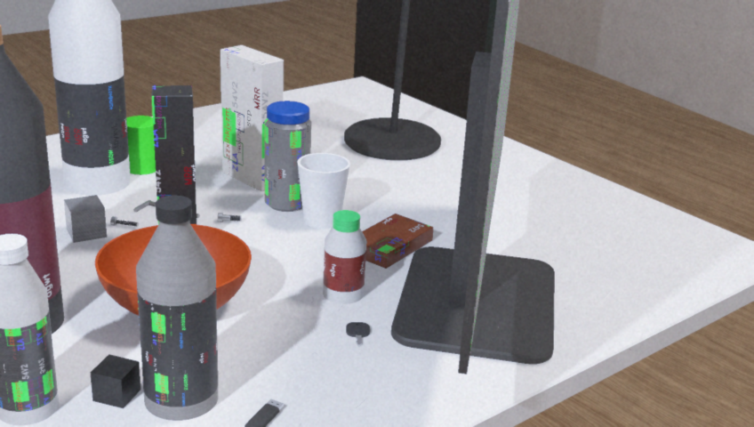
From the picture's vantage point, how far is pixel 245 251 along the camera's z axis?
41.33 inches

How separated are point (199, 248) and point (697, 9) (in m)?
4.220

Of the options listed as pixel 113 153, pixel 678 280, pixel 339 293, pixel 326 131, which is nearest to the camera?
pixel 339 293

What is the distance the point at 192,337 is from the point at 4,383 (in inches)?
6.52

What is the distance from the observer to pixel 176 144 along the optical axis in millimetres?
1099

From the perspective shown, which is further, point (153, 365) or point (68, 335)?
point (68, 335)

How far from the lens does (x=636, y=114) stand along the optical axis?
4604 mm

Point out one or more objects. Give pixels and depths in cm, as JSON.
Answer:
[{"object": "plug", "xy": [265, 414], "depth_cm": 86.5}, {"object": "cube", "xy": [116, 381], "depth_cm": 86.2}]

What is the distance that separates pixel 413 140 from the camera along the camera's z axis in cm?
148.8

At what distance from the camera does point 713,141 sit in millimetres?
4308

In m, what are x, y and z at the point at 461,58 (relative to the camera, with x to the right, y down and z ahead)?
(0.251, -0.464, 2.865)

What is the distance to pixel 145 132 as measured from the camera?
52.37 inches

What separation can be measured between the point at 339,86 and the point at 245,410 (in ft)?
3.227

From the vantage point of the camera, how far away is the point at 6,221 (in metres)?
0.900

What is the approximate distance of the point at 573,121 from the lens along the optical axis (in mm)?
4462

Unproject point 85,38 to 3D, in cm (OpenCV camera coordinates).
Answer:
(-36.3, -21.8, 119.5)

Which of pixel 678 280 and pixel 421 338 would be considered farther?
pixel 678 280

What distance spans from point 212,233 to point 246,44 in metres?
4.403
